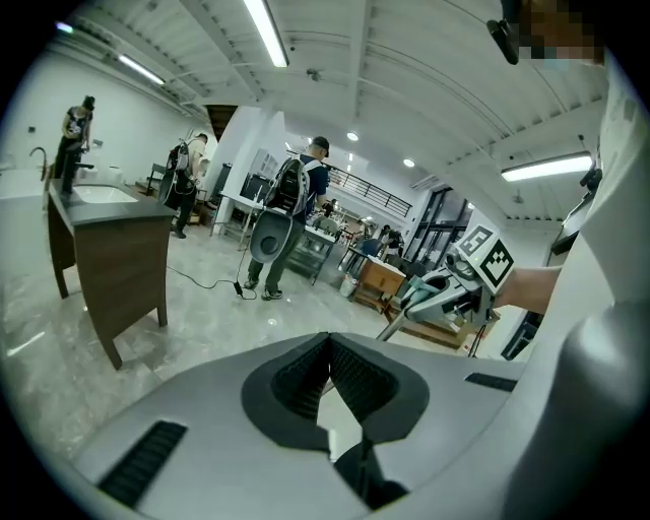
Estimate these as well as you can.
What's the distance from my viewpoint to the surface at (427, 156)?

2073 mm

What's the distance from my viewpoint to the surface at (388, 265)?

2445 mm

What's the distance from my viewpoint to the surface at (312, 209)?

1404 mm

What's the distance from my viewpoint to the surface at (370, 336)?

1650 mm

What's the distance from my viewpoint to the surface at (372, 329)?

1824 mm

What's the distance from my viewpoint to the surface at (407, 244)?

5319 mm

